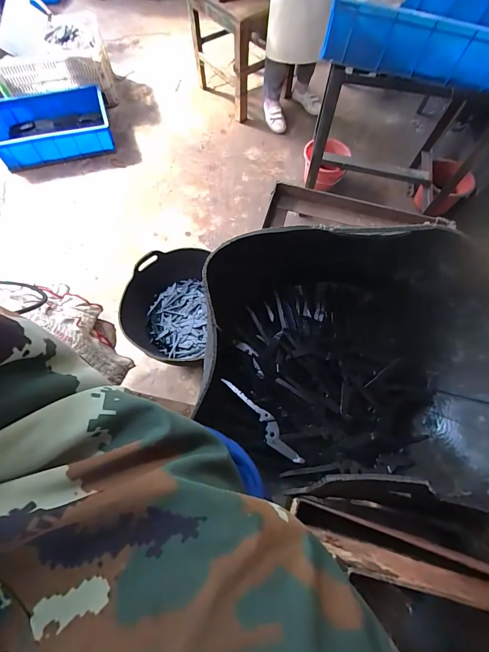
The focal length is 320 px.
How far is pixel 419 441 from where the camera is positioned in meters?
0.49

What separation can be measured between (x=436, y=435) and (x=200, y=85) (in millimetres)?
2219

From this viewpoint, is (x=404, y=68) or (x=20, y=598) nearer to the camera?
(x=20, y=598)

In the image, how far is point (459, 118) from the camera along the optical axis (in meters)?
1.35

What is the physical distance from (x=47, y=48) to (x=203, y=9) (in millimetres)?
885

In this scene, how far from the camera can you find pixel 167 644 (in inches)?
5.81

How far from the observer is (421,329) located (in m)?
0.50

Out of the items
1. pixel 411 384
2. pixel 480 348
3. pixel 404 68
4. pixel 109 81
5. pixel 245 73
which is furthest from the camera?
pixel 109 81

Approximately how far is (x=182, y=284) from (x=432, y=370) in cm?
93.6

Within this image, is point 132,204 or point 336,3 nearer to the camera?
point 336,3

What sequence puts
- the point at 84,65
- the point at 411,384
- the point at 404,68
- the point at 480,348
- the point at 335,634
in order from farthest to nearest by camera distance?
the point at 84,65 > the point at 404,68 > the point at 411,384 > the point at 480,348 > the point at 335,634

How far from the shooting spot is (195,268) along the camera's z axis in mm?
1240

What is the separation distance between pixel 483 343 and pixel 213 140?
182.3cm

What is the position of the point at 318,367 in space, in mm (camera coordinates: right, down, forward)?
(109, 56, 479)

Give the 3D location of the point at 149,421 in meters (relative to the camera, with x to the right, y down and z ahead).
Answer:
(-0.049, 0.048, 0.177)

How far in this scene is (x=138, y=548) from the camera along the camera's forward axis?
6.15 inches

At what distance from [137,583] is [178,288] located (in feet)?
3.71

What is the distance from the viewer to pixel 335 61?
2.713 feet

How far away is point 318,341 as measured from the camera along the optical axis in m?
0.49

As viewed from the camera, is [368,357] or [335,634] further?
[368,357]

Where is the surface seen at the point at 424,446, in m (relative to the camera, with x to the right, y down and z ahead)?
(0.261, 0.169, 0.481)

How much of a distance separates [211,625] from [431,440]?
1.438 feet

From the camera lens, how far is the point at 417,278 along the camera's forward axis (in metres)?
0.46
